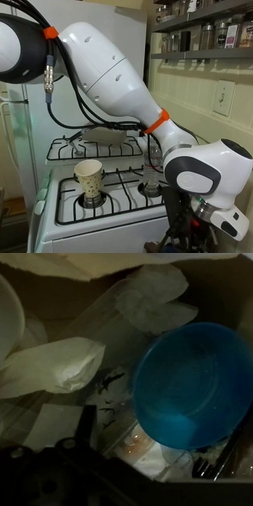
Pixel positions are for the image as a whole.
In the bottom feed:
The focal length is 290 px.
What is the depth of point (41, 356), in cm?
21.2
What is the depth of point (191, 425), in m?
0.308
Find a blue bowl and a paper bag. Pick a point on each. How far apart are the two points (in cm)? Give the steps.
Blue bowl: pixel (195, 386), depth ≈ 31.3 cm
Paper bag: pixel (93, 263), depth ≈ 17.6 cm
Offset across the image ≈ 12.3 cm
Depth offset = 31.3 - 17.6 = 13.7 cm
Total distance = √(offset across the image² + depth offset²) = √(12.3² + 13.7²) = 18.4 cm
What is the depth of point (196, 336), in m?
0.275
